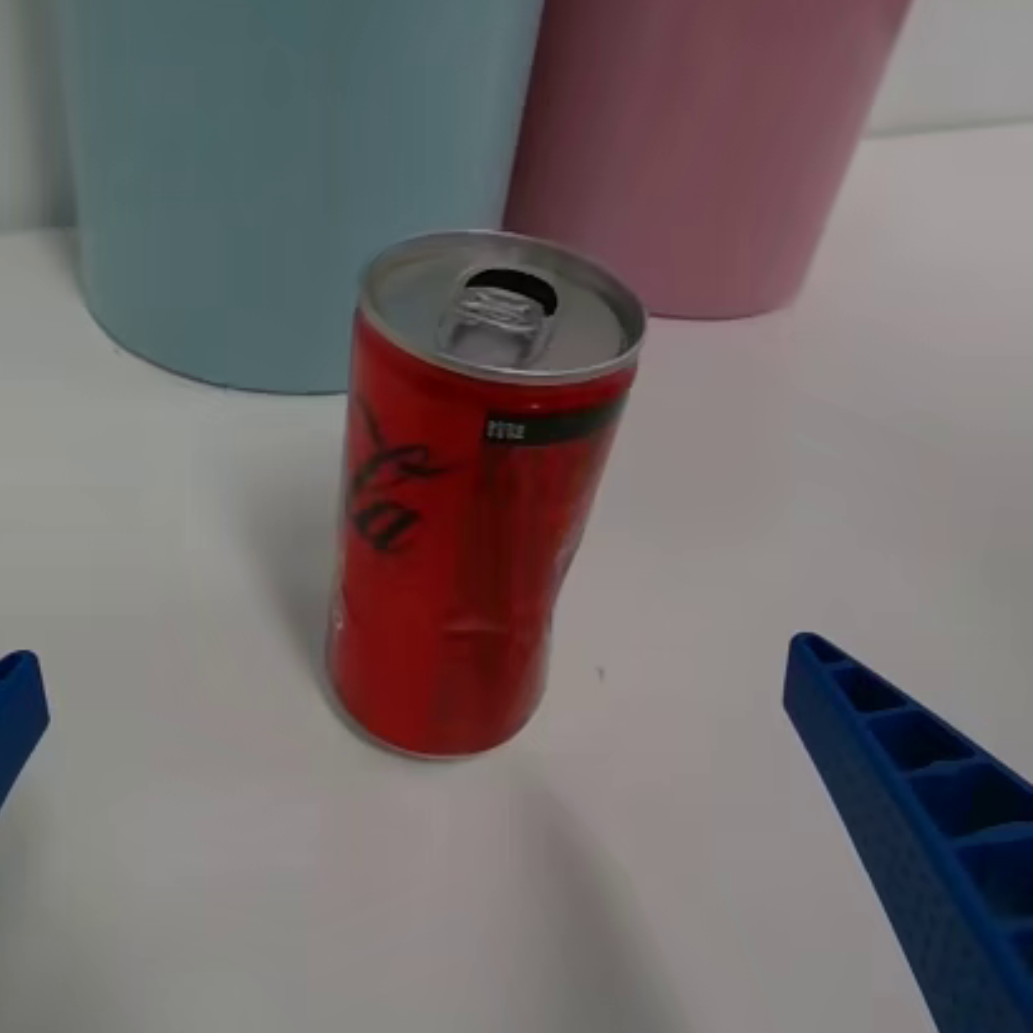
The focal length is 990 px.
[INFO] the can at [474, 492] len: 109 mm
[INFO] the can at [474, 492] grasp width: 46 mm
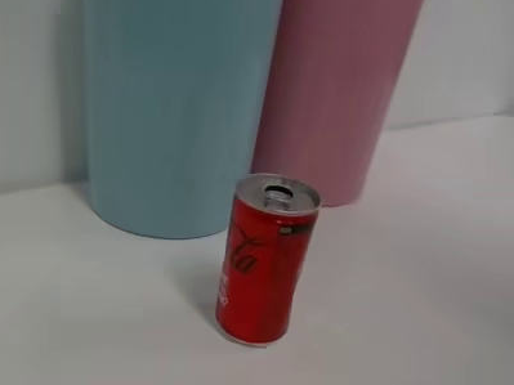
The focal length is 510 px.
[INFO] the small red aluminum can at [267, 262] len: 109 mm
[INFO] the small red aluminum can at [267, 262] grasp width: 46 mm
